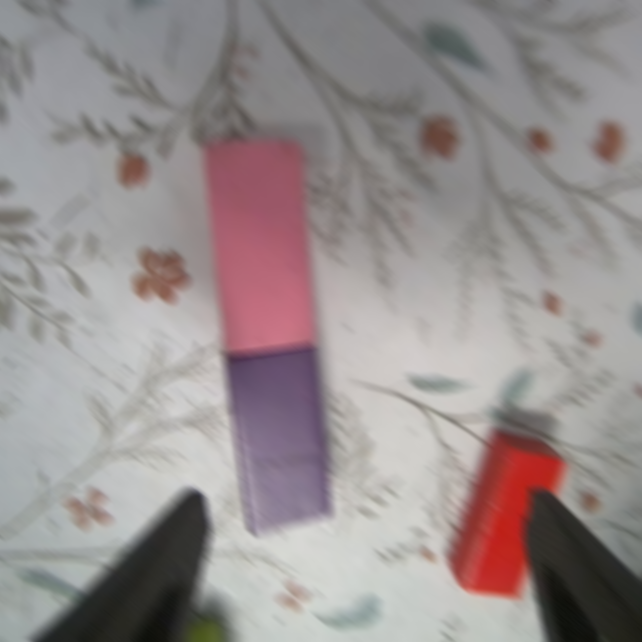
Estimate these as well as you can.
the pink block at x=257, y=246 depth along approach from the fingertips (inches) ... 2
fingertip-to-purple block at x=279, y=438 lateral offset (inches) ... left by 1
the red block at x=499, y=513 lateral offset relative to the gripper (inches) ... right by 2
